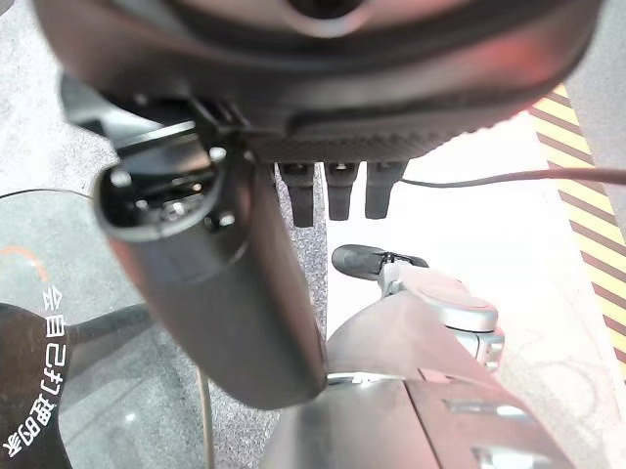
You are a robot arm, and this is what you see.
**Question:** Given 47 in, is point [492, 253] nearer the camera than that? Reply YES or NO.
**Answer:** YES

**Question:** How far into the scene is point [257, 233], counting from the camera?
**Answer:** About 2.4 in.

**Question:** Give me the depth of point [85, 156].
**Answer:** I'd say 29.2 in.

**Question:** What's the as-the-crow-flies distance from point [257, 233] to point [254, 303]?
**Answer:** I get 0.6 in.

**Question:** Camera distance of point [337, 231]?
**Answer:** The camera is 24.0 in from point [337, 231].

